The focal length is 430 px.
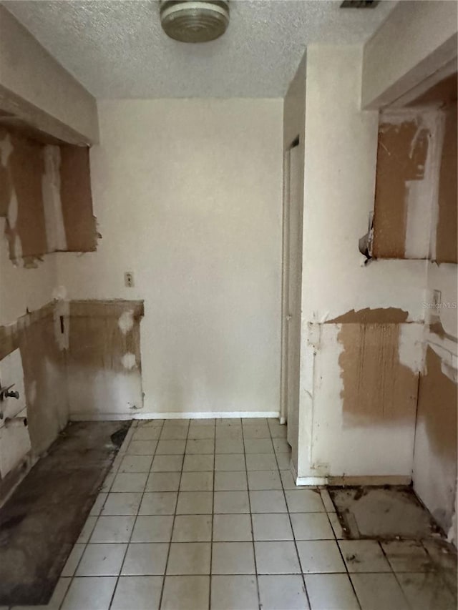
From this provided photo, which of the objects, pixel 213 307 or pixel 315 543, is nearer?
pixel 315 543

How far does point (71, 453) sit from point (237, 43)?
269cm

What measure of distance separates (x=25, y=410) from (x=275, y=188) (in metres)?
2.22

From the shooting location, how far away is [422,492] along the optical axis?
2.38 metres

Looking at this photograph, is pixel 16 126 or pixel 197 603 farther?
pixel 16 126

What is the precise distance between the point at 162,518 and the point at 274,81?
262 centimetres

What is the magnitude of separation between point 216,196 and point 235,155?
0.31 m

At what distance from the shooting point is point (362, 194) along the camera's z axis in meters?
2.26

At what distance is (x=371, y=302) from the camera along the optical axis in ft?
7.77

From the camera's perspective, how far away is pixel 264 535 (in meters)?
2.14

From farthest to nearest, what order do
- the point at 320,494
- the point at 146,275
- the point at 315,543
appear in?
the point at 146,275 > the point at 320,494 > the point at 315,543

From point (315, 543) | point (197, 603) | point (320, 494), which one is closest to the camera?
point (197, 603)

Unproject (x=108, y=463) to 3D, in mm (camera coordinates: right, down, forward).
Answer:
(-792, 1039, 2801)

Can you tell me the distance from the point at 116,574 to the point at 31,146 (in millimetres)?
2562

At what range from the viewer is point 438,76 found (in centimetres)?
172

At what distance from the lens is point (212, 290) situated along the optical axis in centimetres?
320

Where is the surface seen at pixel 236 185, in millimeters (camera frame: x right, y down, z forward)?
(54, -859, 3066)

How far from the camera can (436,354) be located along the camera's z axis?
88.1 inches

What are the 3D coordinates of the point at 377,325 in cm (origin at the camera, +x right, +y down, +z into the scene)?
(83, 12, 239)

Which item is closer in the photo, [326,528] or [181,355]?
[326,528]

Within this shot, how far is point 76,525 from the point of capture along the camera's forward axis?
2.24 m

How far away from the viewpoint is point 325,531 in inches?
85.4

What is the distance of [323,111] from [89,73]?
136 centimetres
